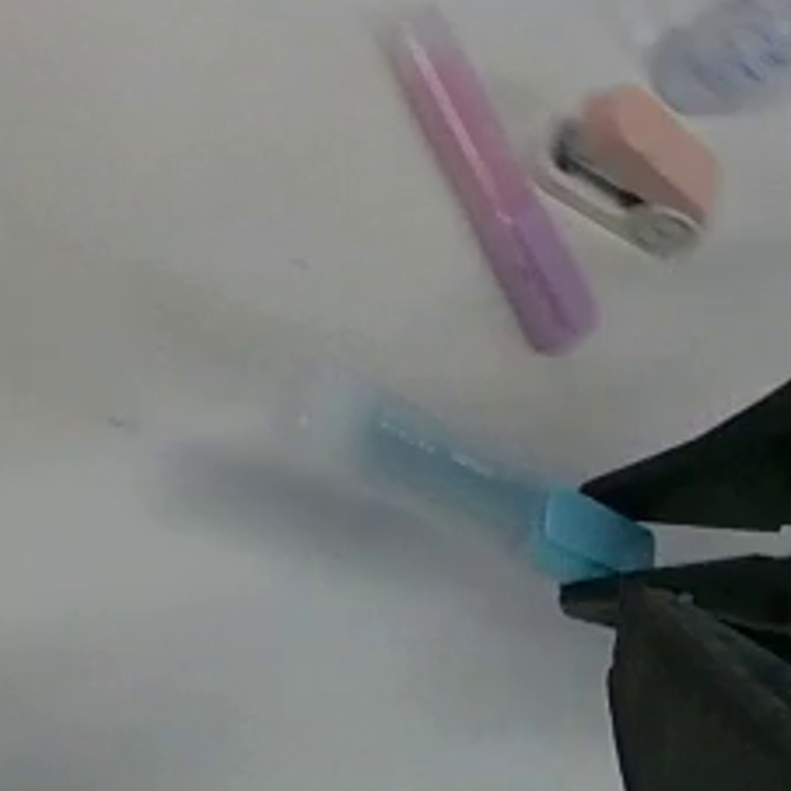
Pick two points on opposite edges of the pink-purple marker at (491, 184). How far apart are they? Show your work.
True size ≈ 12.0 cm
Endpoints: (405, 18), (575, 344)
Apparent size = √((575 − 405)² + (344 − 18)²) = 368 px
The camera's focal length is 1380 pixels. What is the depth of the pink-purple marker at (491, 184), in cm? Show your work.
Depth = focal length × true size / apparent size = 1380 × 12.0 / 368 = 45.0 cm
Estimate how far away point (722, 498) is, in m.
0.338
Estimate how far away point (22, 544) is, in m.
0.359
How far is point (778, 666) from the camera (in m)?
0.116
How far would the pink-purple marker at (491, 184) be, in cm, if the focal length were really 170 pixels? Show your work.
Depth = focal length × true size / apparent size = 170 × 12.0 / 368 = 5.5 cm
